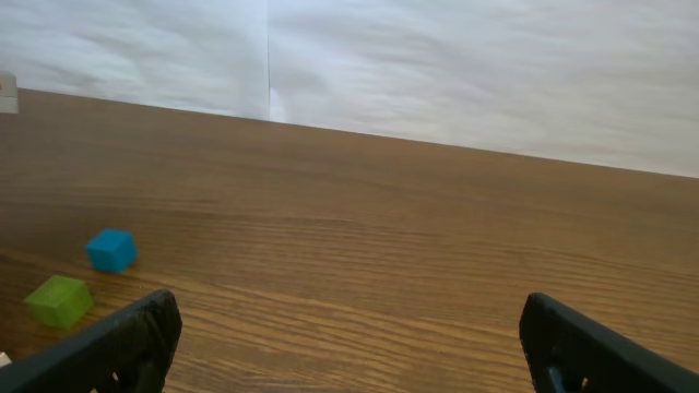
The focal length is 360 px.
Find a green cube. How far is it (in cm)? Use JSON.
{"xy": [59, 301], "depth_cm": 25.7}
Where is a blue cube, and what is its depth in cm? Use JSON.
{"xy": [110, 247], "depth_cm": 31.5}
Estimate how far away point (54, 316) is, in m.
0.26
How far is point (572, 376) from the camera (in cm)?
7.8
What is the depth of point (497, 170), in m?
0.56
